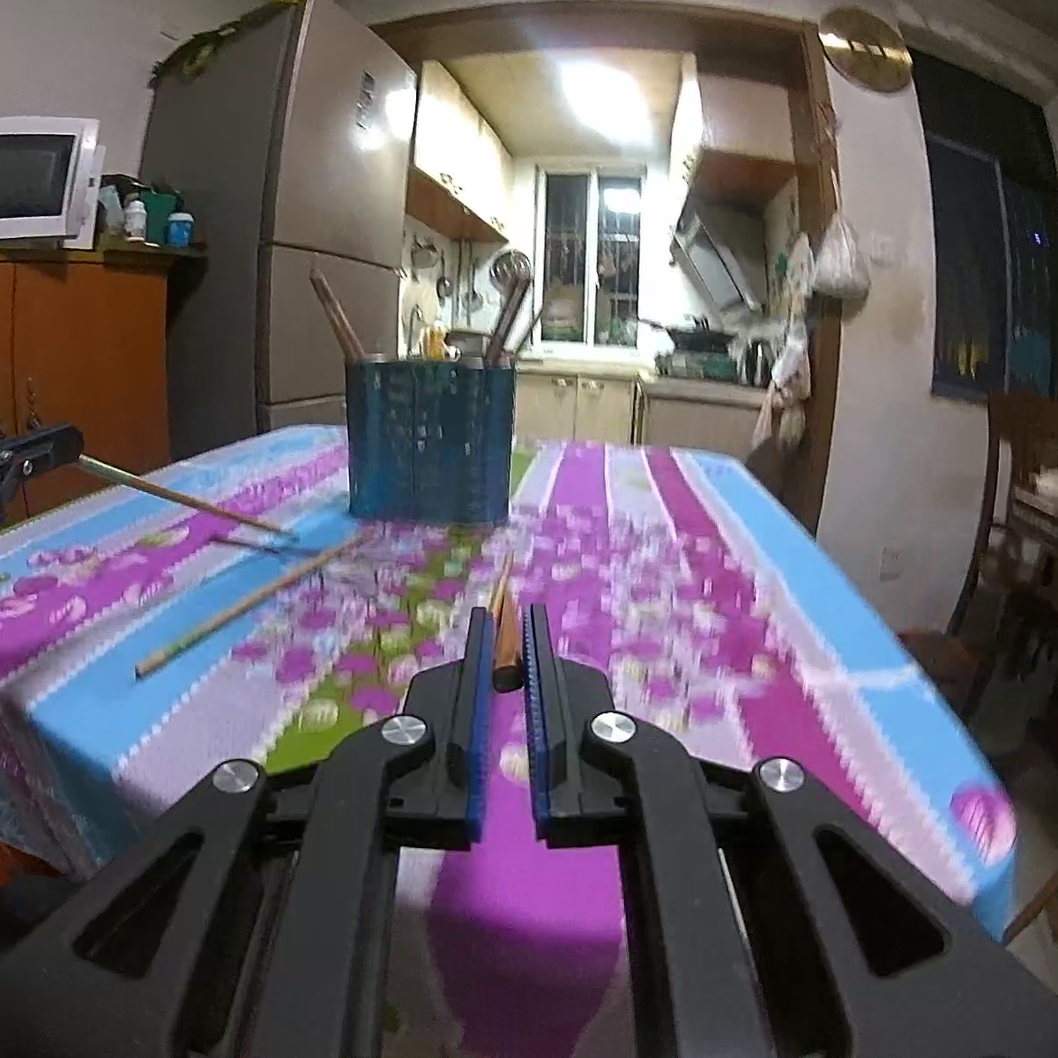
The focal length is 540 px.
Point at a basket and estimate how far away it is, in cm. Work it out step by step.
Pixel: (429, 427)
Edge pixels: (348, 440), (511, 441)
Span in pixels = √((511 - 348)² + (441 - 440)²) = 163 px
True span ≈ 14.0 cm
Distance = focal length · true span / span in pixels = 540 · 14.0 / 163 = 46.4 cm
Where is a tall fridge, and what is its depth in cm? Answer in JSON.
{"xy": [283, 145], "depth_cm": 90.1}
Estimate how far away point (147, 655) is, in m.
0.237
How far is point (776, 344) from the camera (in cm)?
190.0
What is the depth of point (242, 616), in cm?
29.0
